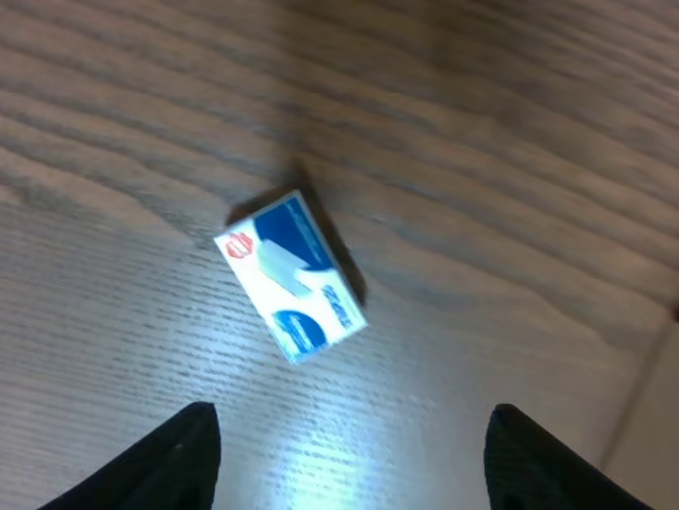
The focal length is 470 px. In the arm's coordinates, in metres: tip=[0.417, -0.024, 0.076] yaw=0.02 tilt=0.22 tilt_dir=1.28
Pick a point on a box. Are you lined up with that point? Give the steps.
Box: pixel (273, 246)
Spot straight below the gripper: (332, 313)
Error right in the picture ≈ -0.020 m
Error up in the picture ≈ 0.023 m
Picture right, in the arm's axes = (cos(yaw), sin(yaw)) = (cos(0.02), sin(0.02)) = (1.000, 0.020)
Picture up, in the arm's axes = (-sin(yaw), cos(yaw)) = (-0.020, 1.000)
Move = error right * picture right + error up * picture up = -0.020 * (1.000, 0.020) + 0.023 * (-0.020, 1.000) = (-0.020, 0.023) m
Target = tip + move = (0.417, -0.024) + (-0.020, 0.023) = (0.397, -0.001) m
Length of the move = sqrt((-0.020)^2 + 0.023^2) = 0.030 m
Lined up (within 0.02 m)? 0.030 >= 0.02, so no
